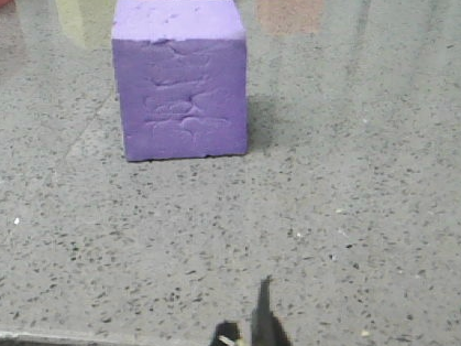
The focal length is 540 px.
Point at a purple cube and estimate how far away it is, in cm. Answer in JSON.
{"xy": [178, 49], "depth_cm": 23.3}
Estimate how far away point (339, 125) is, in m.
0.293
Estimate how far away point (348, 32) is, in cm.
41.4
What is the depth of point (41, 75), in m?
0.346
